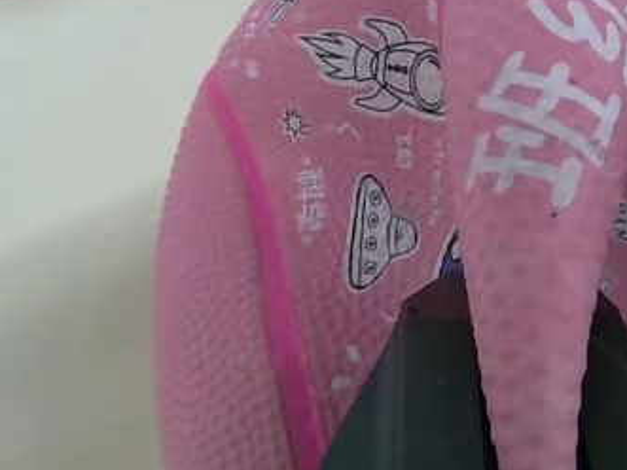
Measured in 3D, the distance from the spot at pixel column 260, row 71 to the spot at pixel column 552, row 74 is 7.3 centimetres.
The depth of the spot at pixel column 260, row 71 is 13.1 centimetres.
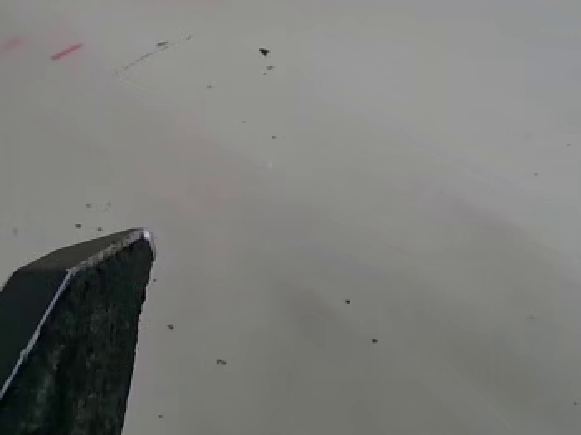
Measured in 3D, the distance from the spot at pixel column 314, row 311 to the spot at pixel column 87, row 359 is 7.3 centimetres.
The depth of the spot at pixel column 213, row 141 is 18.2 centimetres.
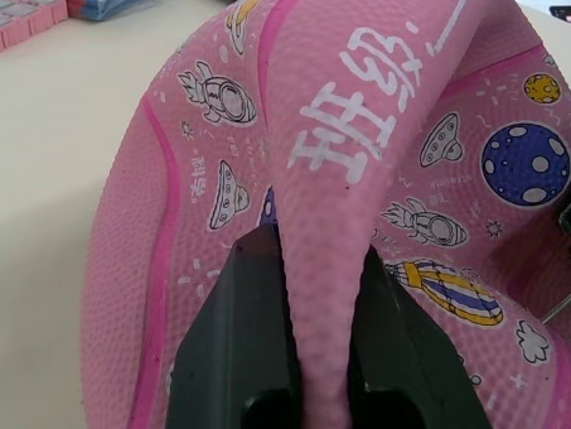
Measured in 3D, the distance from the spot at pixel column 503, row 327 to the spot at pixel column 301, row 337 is 5.3 centimetres.
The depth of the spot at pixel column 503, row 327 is 9.8 centimetres.
